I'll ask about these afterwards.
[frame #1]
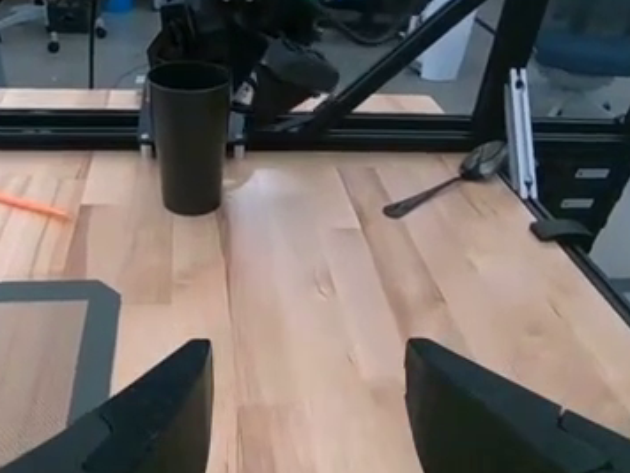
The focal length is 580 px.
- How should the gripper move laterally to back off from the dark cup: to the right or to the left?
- Right
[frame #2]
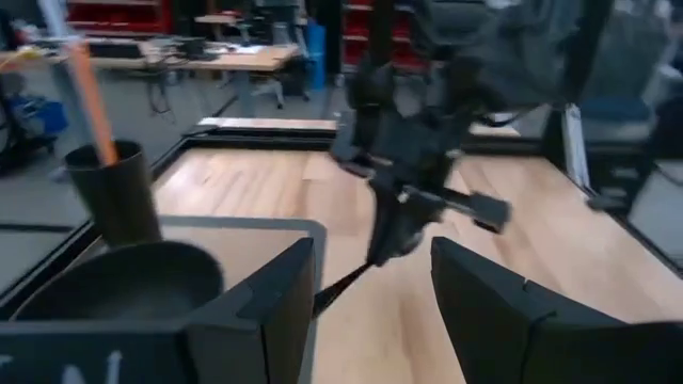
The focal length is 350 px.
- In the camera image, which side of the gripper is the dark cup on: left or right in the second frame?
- Left
